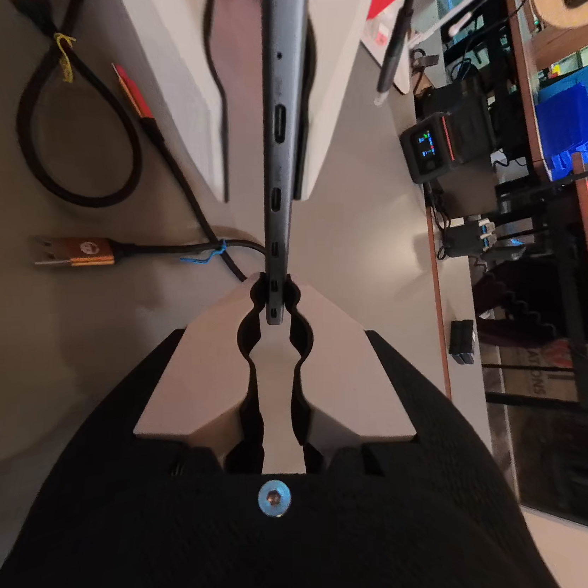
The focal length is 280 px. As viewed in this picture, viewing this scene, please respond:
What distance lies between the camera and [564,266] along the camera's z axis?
1.317 m

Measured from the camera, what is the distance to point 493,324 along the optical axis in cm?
180.5

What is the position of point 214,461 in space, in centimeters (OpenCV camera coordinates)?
(-1.7, 3.5, 5.7)

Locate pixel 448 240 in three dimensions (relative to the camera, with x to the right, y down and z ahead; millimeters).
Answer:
(242, -84, 471)

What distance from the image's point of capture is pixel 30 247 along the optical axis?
4.62 inches

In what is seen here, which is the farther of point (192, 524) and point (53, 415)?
point (53, 415)

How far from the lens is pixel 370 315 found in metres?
0.301

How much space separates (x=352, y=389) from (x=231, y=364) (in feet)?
0.112

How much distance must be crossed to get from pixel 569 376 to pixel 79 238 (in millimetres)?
4065

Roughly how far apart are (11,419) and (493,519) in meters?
0.158

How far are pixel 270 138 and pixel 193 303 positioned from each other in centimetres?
11.8

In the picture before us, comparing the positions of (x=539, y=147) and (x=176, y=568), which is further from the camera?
(x=539, y=147)

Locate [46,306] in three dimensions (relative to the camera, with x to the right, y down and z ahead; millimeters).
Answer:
(-109, 6, 118)

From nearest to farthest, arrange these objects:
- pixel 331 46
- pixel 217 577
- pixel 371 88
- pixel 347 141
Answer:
pixel 217 577, pixel 331 46, pixel 347 141, pixel 371 88

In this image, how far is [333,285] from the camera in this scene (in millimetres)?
264

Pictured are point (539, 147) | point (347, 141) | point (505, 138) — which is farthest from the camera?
point (505, 138)

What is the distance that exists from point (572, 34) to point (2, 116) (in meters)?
3.136

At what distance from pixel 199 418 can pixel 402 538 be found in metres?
0.046

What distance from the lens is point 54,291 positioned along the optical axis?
0.121m

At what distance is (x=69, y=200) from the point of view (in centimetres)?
12.0

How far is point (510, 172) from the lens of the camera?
2.009 meters

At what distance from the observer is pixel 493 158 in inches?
85.96

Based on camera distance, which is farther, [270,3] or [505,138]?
[505,138]
